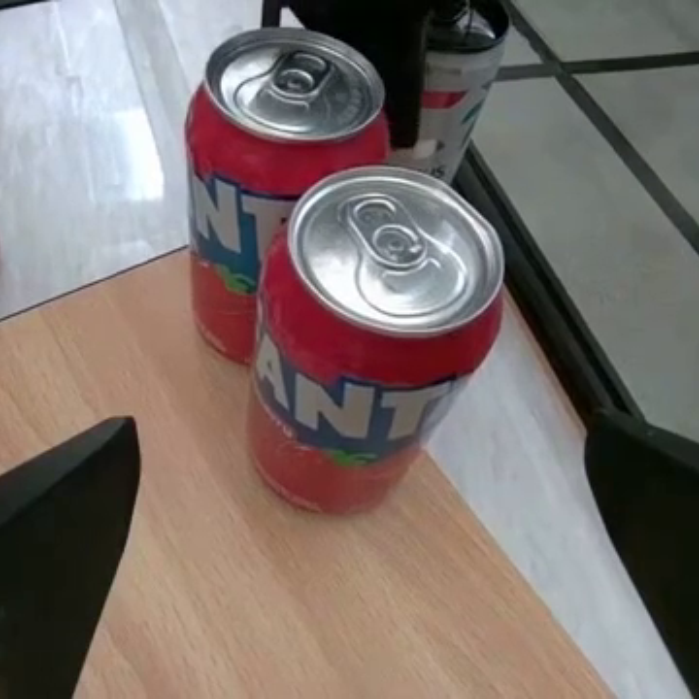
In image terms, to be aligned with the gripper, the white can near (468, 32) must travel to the left.
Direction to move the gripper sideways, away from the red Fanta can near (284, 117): right.
